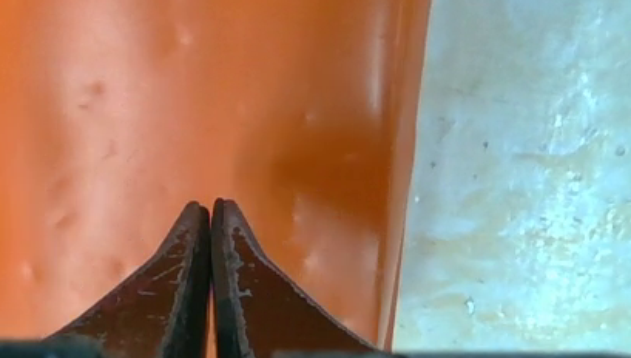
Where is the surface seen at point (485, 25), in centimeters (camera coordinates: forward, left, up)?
(21.8, -5.4, 4.9)

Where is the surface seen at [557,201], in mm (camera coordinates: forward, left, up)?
(232, -79, -7)

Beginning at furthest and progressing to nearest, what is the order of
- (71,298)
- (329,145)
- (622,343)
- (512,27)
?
(622,343)
(512,27)
(71,298)
(329,145)

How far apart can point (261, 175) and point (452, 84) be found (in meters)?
0.088

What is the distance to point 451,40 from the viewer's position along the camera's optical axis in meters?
0.221

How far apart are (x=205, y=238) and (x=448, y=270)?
0.460ft

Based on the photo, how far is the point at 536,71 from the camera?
220 mm

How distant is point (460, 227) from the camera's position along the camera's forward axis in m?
0.239

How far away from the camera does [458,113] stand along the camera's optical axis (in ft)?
0.746

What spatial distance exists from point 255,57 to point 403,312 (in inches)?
5.06

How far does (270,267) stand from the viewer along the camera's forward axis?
10.6 centimetres

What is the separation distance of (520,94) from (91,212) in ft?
0.457

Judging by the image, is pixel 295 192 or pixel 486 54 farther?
pixel 486 54

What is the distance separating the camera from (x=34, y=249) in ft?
0.616

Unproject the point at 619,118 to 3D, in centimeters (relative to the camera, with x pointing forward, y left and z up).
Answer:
(22.1, -9.4, 2.0)

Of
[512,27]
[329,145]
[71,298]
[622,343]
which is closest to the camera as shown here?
[329,145]

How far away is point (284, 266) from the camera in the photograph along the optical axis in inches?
6.75

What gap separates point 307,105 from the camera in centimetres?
16.1

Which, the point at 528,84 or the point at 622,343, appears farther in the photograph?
the point at 622,343

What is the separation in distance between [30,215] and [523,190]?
158 mm

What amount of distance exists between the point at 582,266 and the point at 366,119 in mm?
116

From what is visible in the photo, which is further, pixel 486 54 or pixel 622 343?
pixel 622 343

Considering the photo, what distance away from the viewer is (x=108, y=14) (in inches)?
6.46
